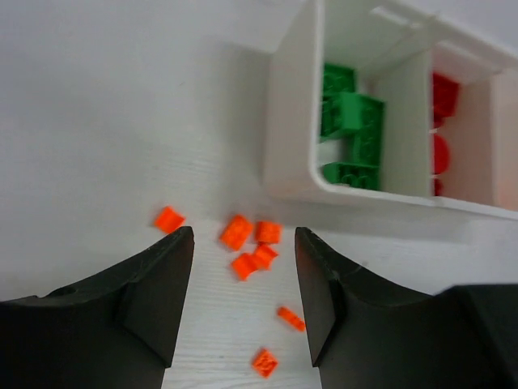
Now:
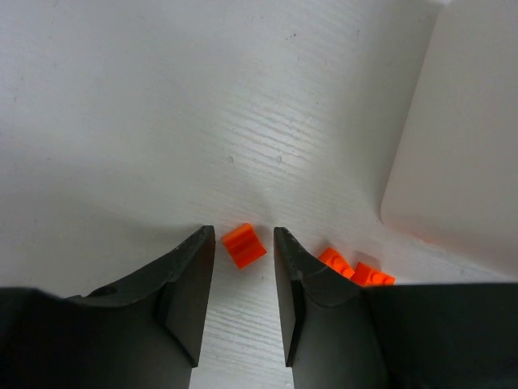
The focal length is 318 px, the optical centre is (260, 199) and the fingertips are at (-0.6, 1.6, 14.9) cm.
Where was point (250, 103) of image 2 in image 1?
[164, 130]
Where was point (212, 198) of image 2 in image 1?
[146, 195]
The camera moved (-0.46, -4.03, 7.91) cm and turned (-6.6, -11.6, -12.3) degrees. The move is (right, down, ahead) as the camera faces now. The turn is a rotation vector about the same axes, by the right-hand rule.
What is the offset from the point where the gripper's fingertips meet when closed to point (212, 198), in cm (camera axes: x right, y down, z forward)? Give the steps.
Match in image 1: (146, 195)
Lens distortion: small
With the camera's turn undone = (146, 195) rotated by (6.6, 11.6, 12.3) degrees = (220, 143)
Disparity in y = 143 - 198 = -55 px
Pixels from centre = 143 - 199 = -56 px
Depth = (focal length · move down - pixels from centre · move ahead) / disparity = (318 · (-4.03) - (-56) · 7.91) / (-55) = (-1281.54 - (-442.96)) / (-55) = -838.58 / (-55) = 15.2 cm
Right of the camera = (x - centre x) · depth / focal length = (212 - 260) · 15.2 / 318 = -2.3 cm
Down from the camera = (y - centre y) · depth / focal length = (198 - 199) · 15.2 / 318 = 0.0 cm
Offset = (right, down, depth) - fingertips = (-2.3, 0.0, 15.2) - (-0.6, 1.6, 14.9) = (-1.7, -1.6, 0.3) cm
Would closing now pinch that exact spot? maybe
